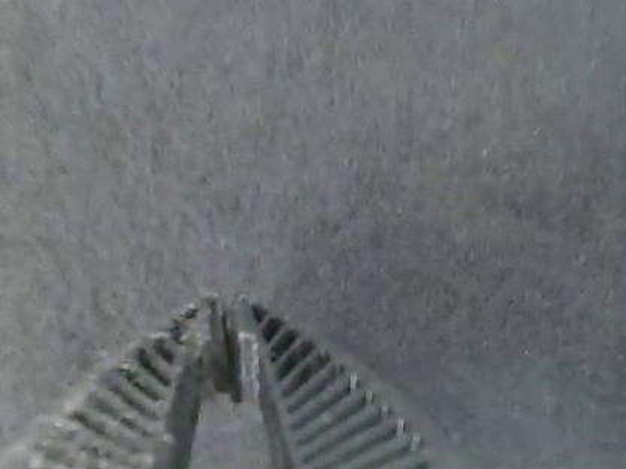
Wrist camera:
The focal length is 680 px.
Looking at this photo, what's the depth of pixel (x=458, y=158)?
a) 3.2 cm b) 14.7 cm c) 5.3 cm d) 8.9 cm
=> b
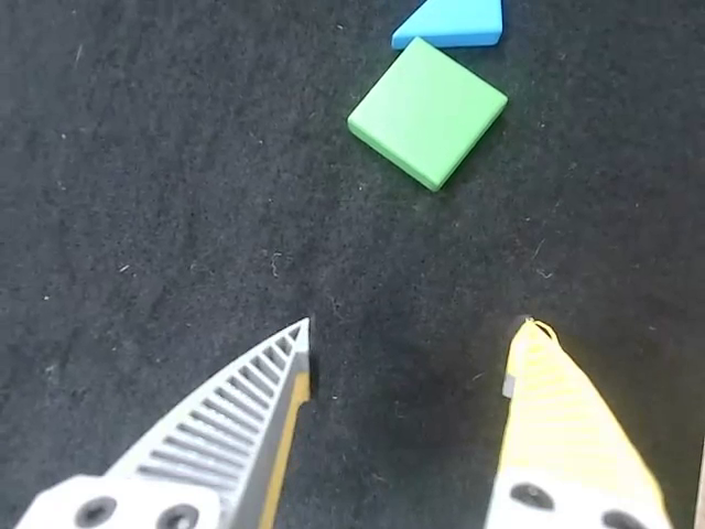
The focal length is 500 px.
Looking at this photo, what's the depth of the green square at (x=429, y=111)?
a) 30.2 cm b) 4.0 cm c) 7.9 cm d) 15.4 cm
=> d
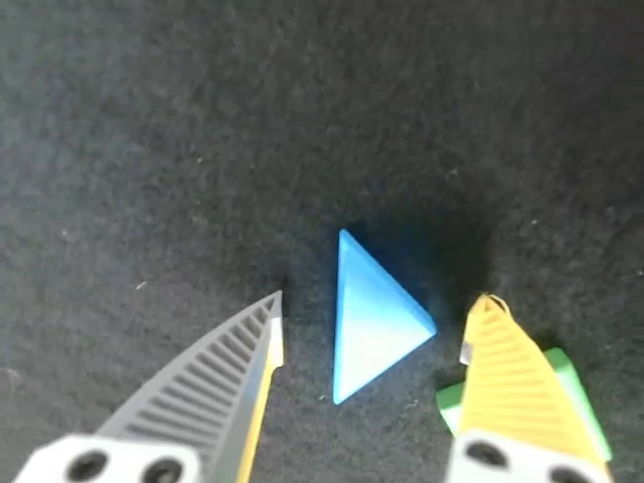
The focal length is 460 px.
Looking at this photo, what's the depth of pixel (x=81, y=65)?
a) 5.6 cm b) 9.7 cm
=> b
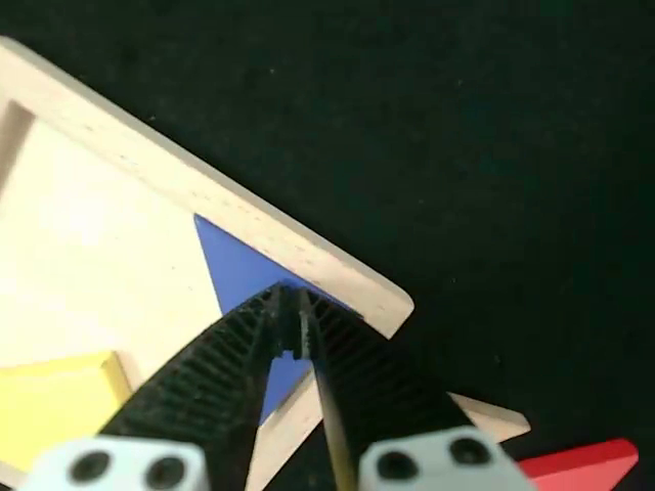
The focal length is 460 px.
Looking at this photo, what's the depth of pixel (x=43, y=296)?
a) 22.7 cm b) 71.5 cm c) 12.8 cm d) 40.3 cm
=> c
